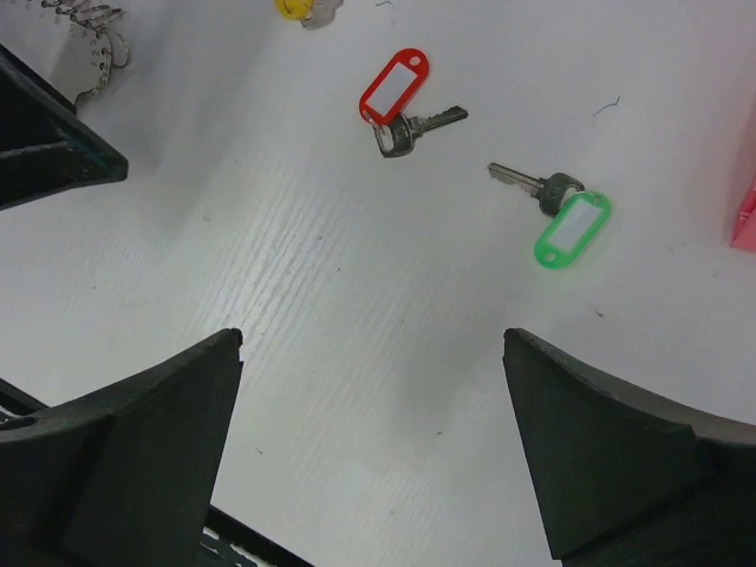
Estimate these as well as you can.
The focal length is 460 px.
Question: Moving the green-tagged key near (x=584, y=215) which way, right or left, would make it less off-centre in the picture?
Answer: left

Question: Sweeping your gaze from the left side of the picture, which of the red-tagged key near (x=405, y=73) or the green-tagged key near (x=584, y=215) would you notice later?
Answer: the green-tagged key

